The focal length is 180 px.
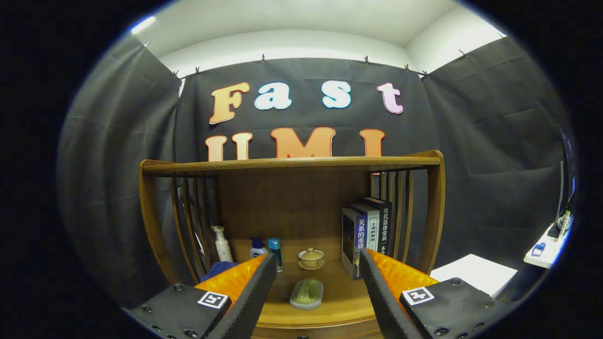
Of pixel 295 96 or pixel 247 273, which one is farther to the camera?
pixel 295 96

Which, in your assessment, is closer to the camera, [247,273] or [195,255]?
[247,273]

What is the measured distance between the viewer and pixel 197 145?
106.8 cm

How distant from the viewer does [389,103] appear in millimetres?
1130

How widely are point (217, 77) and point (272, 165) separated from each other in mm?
1372

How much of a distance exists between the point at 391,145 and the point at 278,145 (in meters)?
0.731

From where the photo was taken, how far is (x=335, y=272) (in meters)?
0.485

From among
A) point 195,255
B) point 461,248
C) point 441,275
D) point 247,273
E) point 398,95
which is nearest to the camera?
point 247,273

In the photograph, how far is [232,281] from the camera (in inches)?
3.38

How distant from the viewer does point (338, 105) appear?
1.120 meters

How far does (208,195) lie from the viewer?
52.6 cm

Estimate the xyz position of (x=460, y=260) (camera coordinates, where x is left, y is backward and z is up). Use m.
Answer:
(-0.777, -0.507, -0.505)

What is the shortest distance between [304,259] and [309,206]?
0.676 feet

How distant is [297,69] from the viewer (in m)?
1.156

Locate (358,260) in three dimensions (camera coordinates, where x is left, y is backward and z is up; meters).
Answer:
(-0.149, -0.411, -0.279)

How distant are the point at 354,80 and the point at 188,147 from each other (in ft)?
4.218

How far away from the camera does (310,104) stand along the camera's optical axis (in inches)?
44.01

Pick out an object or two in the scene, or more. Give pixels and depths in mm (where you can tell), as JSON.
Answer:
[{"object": "drawer", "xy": [322, 336]}, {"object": "lidded cup", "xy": [311, 258], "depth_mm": 502}, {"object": "pale dish", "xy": [307, 294], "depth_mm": 321}, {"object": "countertop", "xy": [340, 301], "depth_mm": 324}]
